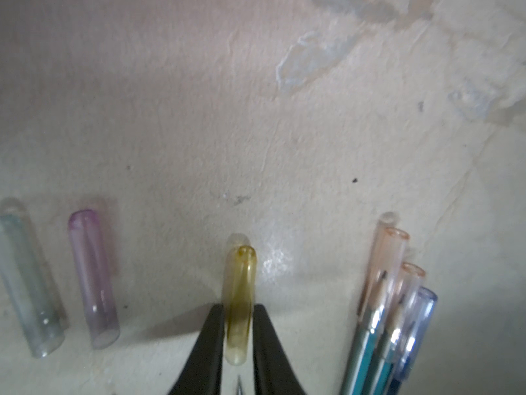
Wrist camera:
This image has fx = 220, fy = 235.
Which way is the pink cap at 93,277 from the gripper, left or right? Left.
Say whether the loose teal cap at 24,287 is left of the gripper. Yes.
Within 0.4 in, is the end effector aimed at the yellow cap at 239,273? No.
